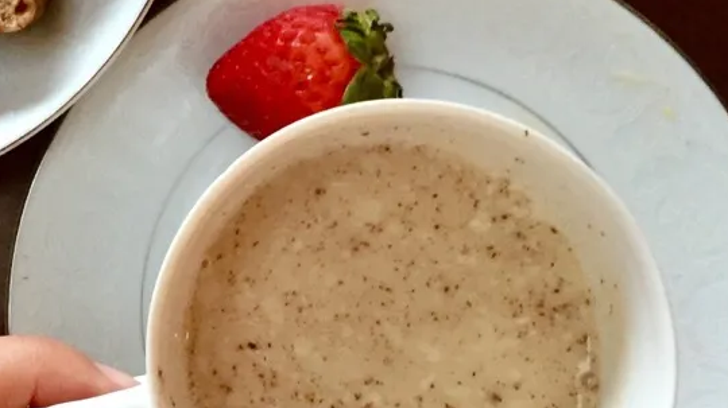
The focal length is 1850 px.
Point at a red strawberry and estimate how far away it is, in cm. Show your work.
Pixel: (302, 68)
Edge pixels: (208, 96), (387, 42)
Apparent size = sqrt((387 - 208)**2 + (96 - 42)**2) = 187 px
Physical size ~ 3.6 cm
Distance = focal length * physical size / apparent size = 1850 * 3.6 / 187 = 35.6 cm
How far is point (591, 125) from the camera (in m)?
0.358
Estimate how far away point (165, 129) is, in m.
0.367
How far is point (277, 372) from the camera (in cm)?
33.7
